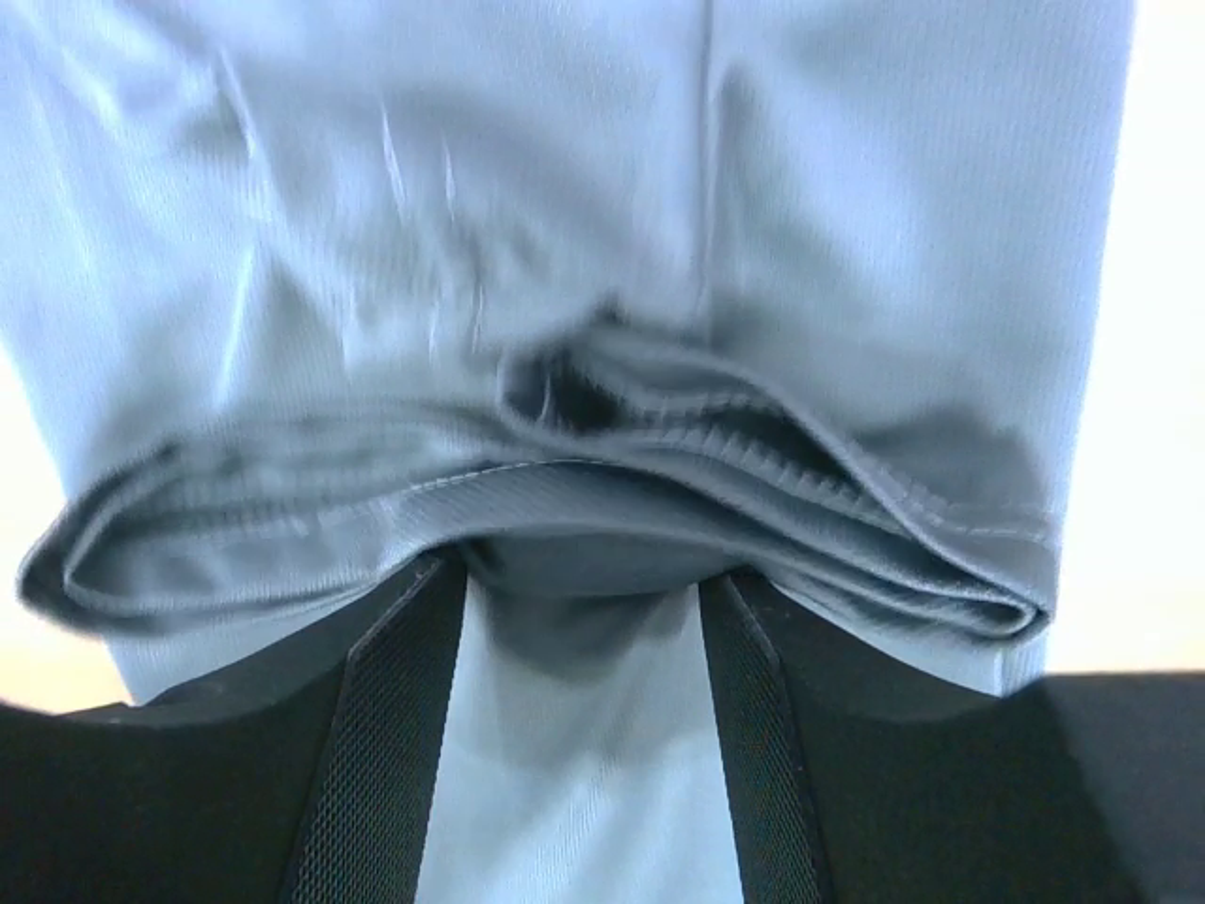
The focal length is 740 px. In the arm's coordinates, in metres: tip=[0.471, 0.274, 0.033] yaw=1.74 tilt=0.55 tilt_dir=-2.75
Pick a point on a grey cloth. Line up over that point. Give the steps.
Grey cloth: at (373, 281)
Spot straight below the gripper: (577, 553)
Error right in the picture ~ -0.036 m
Error up in the picture ~ 0.054 m
Picture right, in the arm's axes = (cos(yaw), sin(yaw)) = (cos(1.74), sin(1.74)) = (-0.168, 0.986)
Picture up, in the arm's axes = (-sin(yaw), cos(yaw)) = (-0.986, -0.168)
Move = error right * picture right + error up * picture up = -0.036 * (-0.168, 0.986) + 0.054 * (-0.986, -0.168) = (-0.047, -0.045) m
Target = tip + move = (0.471, 0.274) + (-0.047, -0.045) = (0.424, 0.229) m
Length of the move = sqrt((-0.047)**2 + (-0.045)**2) = 0.065 m
Lined up to begin with (within 0.02 m)? 0.065 >= 0.02, so no
